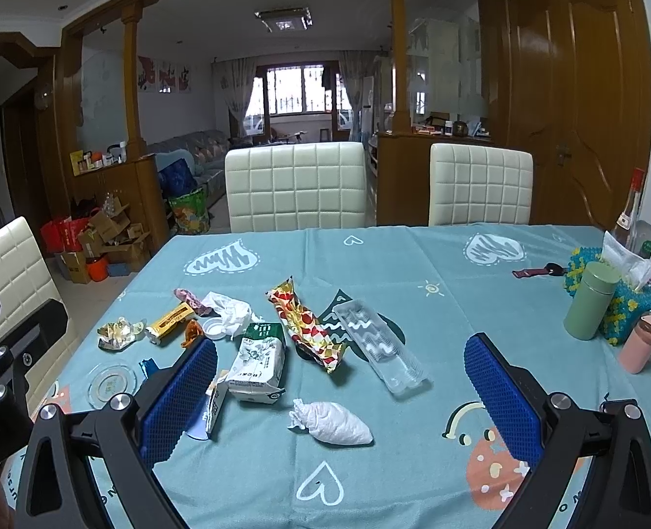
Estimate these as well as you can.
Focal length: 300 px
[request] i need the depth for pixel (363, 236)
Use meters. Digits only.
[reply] 0.698
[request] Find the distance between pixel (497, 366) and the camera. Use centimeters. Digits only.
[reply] 8.5
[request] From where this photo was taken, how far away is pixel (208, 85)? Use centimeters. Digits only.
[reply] 472.3
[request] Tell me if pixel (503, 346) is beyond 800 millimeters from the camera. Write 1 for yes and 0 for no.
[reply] 0
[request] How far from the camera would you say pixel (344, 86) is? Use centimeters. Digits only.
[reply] 490.6
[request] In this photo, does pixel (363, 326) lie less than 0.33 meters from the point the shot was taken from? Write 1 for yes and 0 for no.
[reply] 0
